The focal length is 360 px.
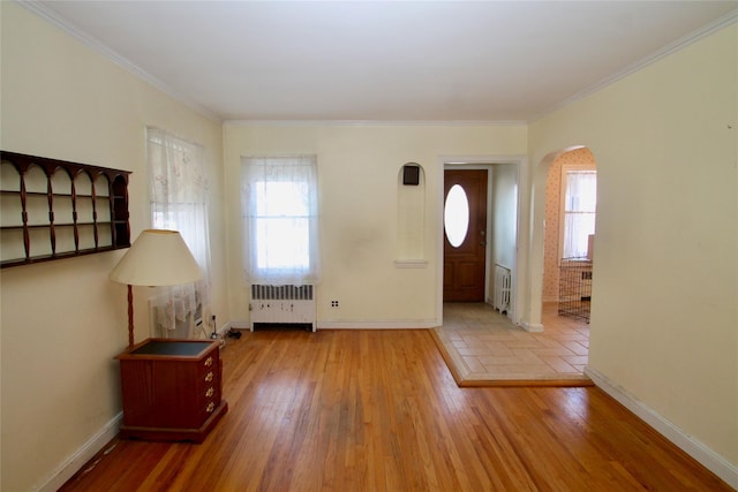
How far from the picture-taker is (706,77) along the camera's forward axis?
81.3 inches

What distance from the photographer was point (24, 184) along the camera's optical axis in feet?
5.51

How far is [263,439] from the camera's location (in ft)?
7.62

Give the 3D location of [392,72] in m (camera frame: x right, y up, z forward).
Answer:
(0.18, 1.31, 2.68)

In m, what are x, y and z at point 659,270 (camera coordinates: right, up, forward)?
(1.95, -0.16, 2.40)

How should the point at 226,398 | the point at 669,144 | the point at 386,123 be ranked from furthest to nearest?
the point at 386,123
the point at 226,398
the point at 669,144

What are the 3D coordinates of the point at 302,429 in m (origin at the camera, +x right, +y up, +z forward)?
(-0.45, -1.25, 2.44)

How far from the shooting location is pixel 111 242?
2270 mm

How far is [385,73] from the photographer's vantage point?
2.70m

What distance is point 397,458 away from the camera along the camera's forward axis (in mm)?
2150

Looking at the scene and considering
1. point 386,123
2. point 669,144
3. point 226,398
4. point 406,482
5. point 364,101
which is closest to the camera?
point 406,482

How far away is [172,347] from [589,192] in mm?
5779

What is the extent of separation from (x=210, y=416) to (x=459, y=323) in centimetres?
309

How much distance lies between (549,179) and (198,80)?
15.8 ft

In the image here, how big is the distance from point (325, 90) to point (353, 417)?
8.70 ft

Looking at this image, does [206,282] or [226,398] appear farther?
[206,282]

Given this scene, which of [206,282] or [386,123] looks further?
[386,123]

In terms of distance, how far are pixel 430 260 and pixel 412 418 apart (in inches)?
86.8

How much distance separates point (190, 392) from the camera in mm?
2252

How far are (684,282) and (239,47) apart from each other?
3168mm

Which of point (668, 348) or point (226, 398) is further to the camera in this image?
point (226, 398)

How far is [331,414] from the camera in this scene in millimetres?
2609

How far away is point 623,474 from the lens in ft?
6.64
